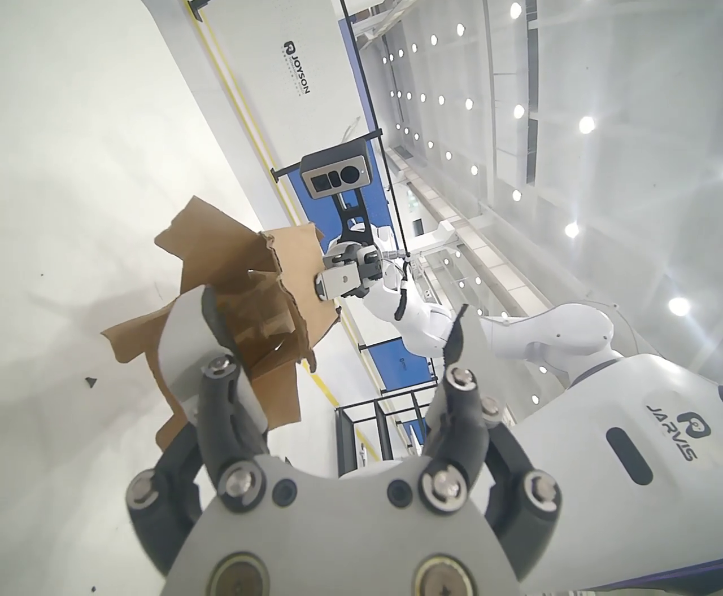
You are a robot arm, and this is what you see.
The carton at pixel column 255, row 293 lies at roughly 6 inches from the camera.
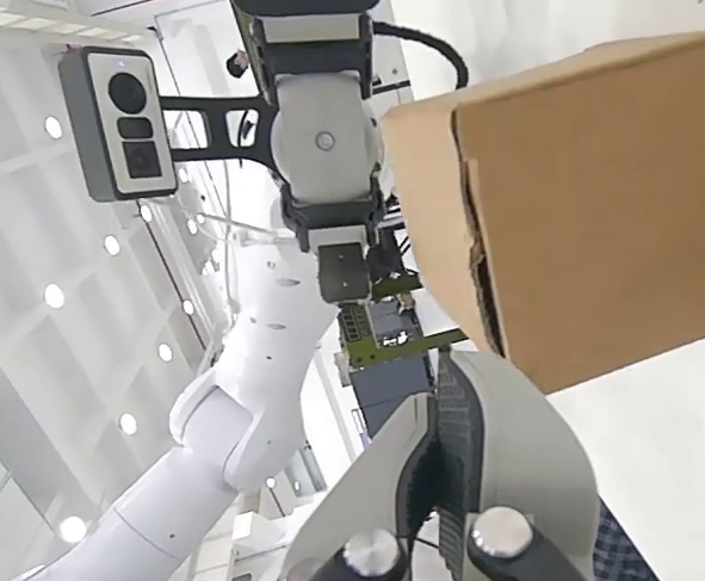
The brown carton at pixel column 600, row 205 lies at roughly 5 inches from the camera.
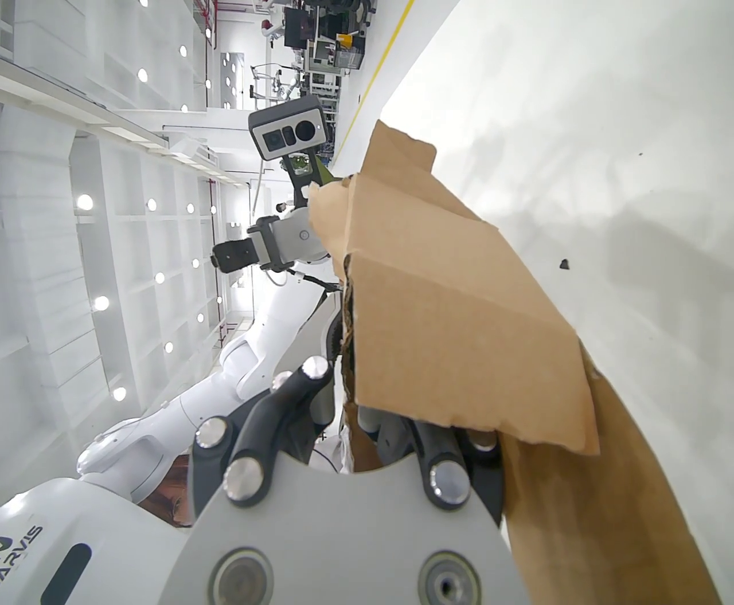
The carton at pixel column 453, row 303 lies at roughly 3 inches from the camera.
